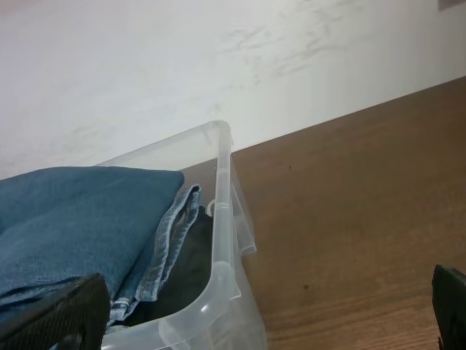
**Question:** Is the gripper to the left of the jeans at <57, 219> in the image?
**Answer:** no

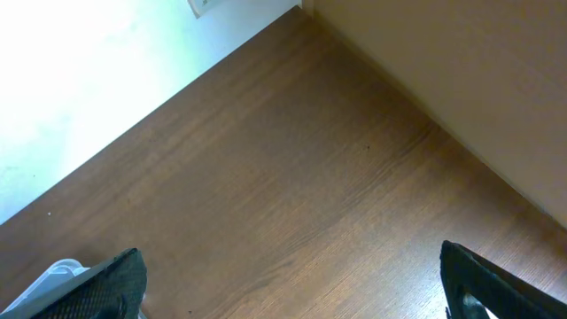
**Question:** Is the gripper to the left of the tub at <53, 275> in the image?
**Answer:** no

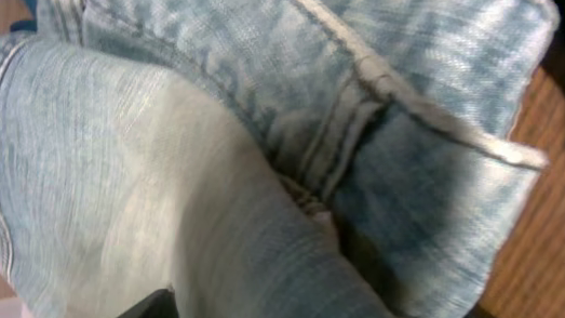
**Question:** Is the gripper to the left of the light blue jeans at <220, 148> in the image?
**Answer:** no

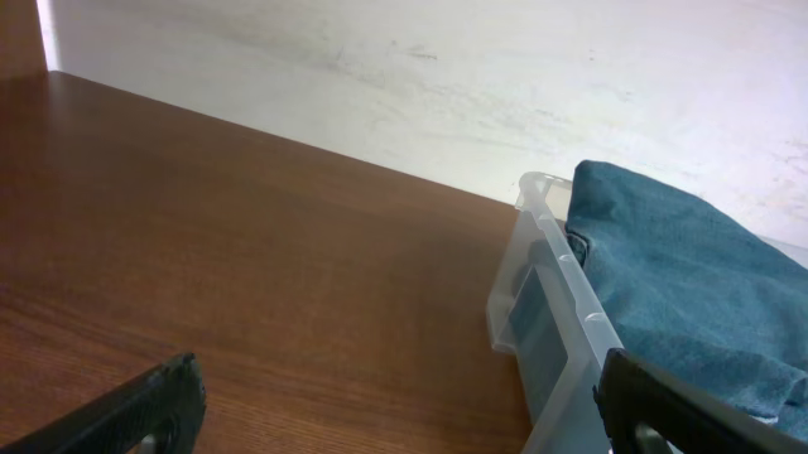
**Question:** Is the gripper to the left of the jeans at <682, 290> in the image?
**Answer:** yes

